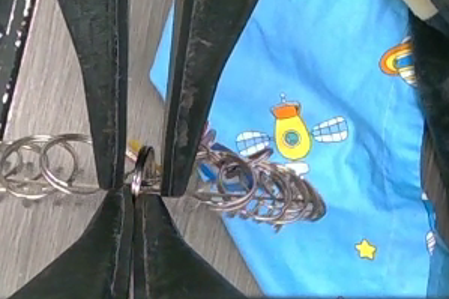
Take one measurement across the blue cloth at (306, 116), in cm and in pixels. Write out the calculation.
True size ~ 14.1 cm
Opposite edges: (216, 133), (417, 96)
Size in the image = sqrt((417 - 216)**2 + (133 - 96)**2) = 204 px
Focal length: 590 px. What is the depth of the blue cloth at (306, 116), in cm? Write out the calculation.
Distance from the camera = focal length * true size / size in the image = 590 * 14.1 / 204 = 40.8 cm
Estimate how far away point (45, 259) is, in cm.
38.2
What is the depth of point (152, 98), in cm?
38.8
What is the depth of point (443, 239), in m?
0.396
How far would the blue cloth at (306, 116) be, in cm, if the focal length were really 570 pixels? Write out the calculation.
Distance from the camera = focal length * true size / size in the image = 570 * 14.1 / 204 = 39.4 cm
